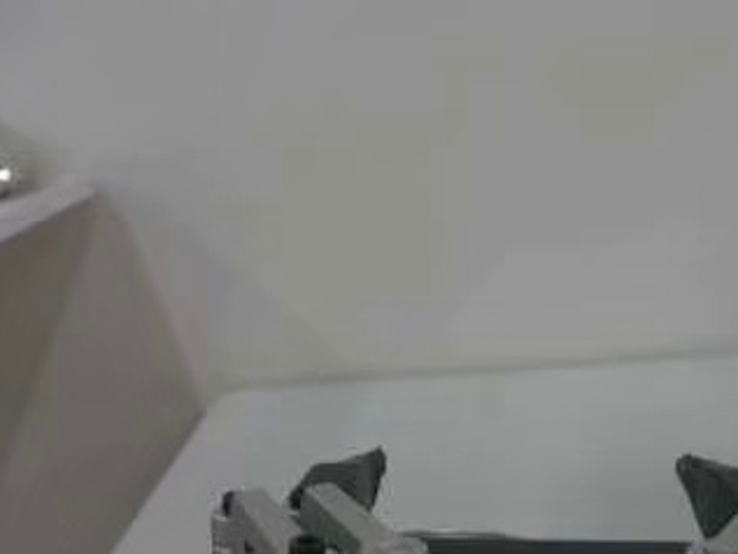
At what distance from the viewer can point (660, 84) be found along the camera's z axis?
1.879 feet

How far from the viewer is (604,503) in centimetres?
48.3

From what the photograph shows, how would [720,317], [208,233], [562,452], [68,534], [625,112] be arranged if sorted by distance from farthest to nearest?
[68,534] > [208,233] > [720,317] > [625,112] > [562,452]

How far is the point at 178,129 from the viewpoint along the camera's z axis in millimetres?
662

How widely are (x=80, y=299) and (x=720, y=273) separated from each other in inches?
22.25

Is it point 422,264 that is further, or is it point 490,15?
point 422,264

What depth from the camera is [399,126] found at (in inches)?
24.64

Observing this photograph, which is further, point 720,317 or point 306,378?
point 306,378

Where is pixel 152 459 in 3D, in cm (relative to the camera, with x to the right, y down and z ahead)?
(-20.3, 17.6, 78.6)

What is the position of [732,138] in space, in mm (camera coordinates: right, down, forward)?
(292, -112, 576)

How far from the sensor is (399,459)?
575 millimetres

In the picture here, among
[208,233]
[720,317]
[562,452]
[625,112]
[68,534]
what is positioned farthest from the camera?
[68,534]

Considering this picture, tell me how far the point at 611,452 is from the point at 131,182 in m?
0.45

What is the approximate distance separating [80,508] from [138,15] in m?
0.48

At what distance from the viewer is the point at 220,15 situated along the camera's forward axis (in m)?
0.62

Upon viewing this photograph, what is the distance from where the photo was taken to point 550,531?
0.47 metres

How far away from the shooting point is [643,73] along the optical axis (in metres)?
0.57

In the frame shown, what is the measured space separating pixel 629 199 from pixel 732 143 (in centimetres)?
9.3

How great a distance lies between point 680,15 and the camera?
551 millimetres

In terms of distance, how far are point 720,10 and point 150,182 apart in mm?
481

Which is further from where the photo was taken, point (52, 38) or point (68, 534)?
point (68, 534)

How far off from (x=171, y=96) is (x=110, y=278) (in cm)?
17.6

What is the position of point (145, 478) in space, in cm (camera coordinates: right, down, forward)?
(-21.1, 19.6, 79.4)
